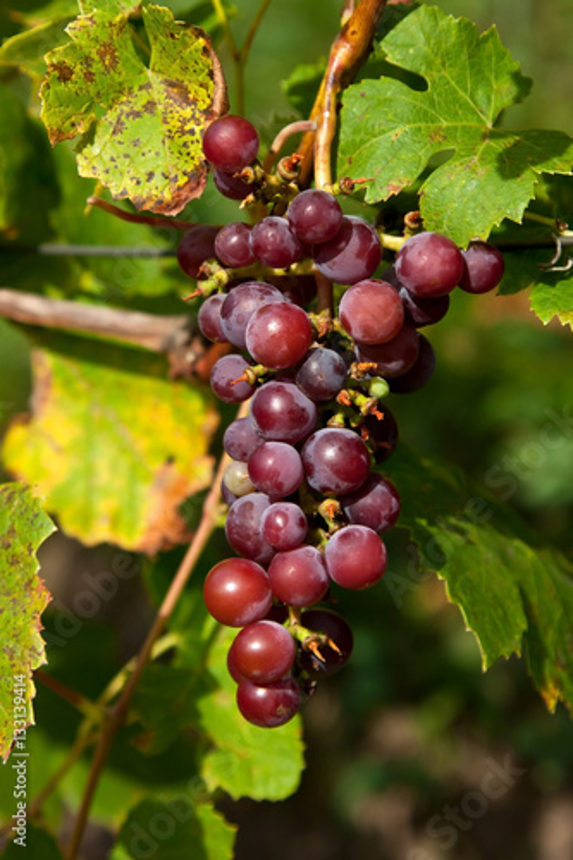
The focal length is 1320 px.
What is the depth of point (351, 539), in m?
0.314
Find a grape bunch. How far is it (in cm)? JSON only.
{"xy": [308, 410], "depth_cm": 31.7}
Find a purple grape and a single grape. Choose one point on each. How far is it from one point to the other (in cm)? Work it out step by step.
Purple grape: at (429, 265), depth ~ 31.5 cm
Single grape: at (350, 251), depth ~ 31.9 cm
Gap across the image ~ 1.9 cm
Depth gap = 31.9 - 31.5 = 0.4 cm
Distance = sqrt(gap across the image**2 + depth gap**2) = sqrt(1.9**2 + 0.4**2) = 1.9 cm
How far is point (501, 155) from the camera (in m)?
0.340
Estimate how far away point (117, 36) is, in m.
0.348
